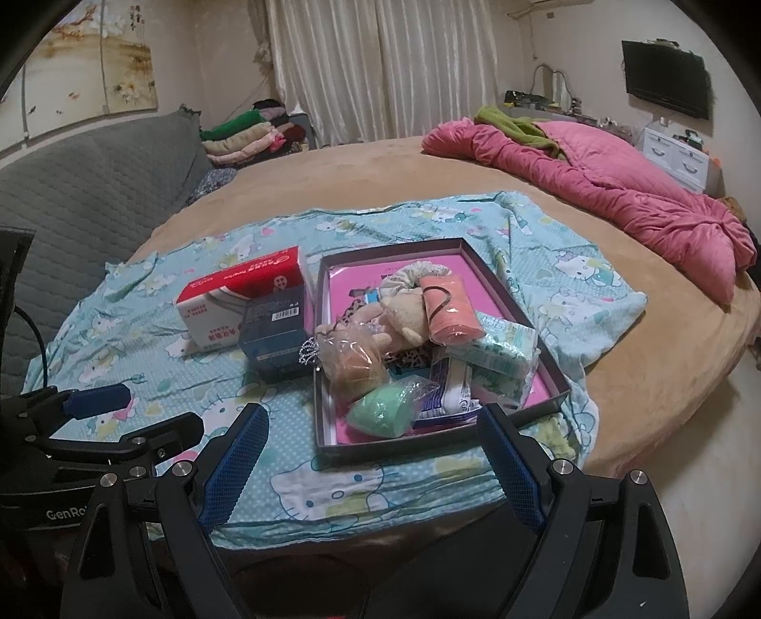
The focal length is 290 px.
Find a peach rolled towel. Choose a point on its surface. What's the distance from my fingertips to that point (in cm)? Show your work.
Where the fingertips would meet: at (377, 407), depth ≈ 12.9 cm
Peach rolled towel: at (450, 310), depth ≈ 23.0 cm
Forward = object depth - fingertip depth = 23.0 - 12.9 = 10.1 cm
Right of the fingertips ≈ 5.9 cm
Down from the fingertips ≈ -4.9 cm
Distance = √(forward² + right² + down²) = √(10.1² + 5.9² + (-4.9)²) = 12.7 cm
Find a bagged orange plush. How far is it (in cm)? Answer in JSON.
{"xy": [352, 364], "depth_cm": 24.0}
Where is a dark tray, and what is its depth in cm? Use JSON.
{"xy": [552, 375], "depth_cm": 24.2}
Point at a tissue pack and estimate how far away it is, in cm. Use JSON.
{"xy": [494, 347], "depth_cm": 22.4}
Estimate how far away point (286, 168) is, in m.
1.23
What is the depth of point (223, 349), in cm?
35.9
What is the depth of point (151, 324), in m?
0.41
